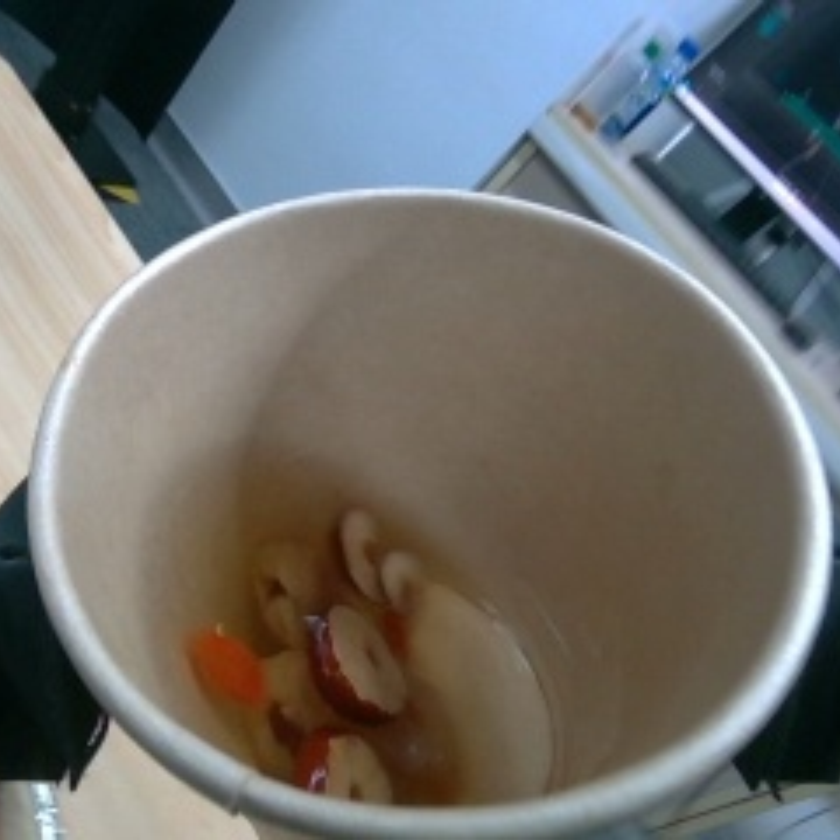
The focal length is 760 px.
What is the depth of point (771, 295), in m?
1.433
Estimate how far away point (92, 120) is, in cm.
176.2
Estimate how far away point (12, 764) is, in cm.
7.8
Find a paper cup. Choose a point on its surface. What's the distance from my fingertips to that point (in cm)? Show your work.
Where the fingertips would meet: pixel (379, 464), depth ≈ 11.2 cm
Paper cup: pixel (631, 456), depth ≈ 9.5 cm
Ahead = object depth - fingertip depth = 9.5 - 11.2 = -1.7 cm
Right of the fingertips ≈ 3.0 cm
Down from the fingertips ≈ -0.2 cm
Total distance = √(ahead² + right² + down²) = √((-1.7)² + 3.0² + (-0.2)²) = 3.5 cm
